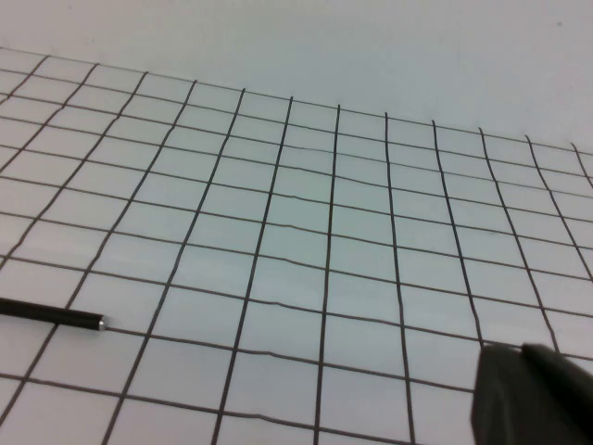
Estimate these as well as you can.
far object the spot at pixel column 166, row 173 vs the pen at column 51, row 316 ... the spot at pixel column 166, row 173
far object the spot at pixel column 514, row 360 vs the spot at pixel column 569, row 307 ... the spot at pixel column 569, row 307
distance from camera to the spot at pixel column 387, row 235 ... 415 millimetres
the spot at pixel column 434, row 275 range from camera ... 387 millimetres
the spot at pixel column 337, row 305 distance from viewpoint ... 351 millimetres
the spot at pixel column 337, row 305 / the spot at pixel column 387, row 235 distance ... 88 millimetres
